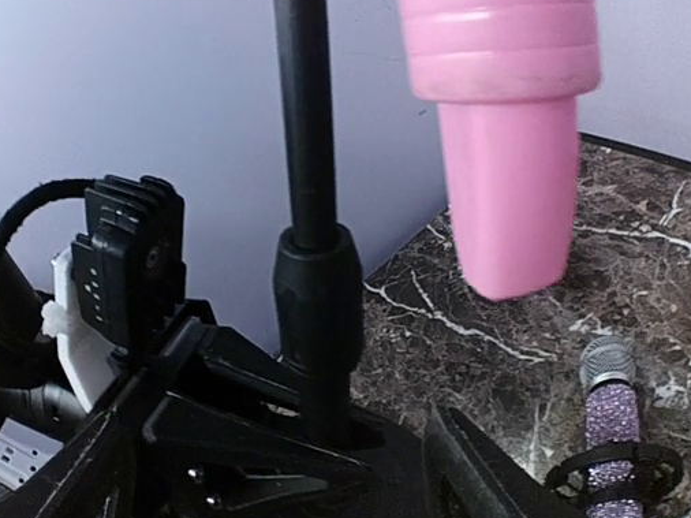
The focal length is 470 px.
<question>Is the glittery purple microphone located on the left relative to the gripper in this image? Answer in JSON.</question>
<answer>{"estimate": false}</answer>
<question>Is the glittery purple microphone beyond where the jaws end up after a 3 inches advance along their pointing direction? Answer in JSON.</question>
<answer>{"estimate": true}</answer>
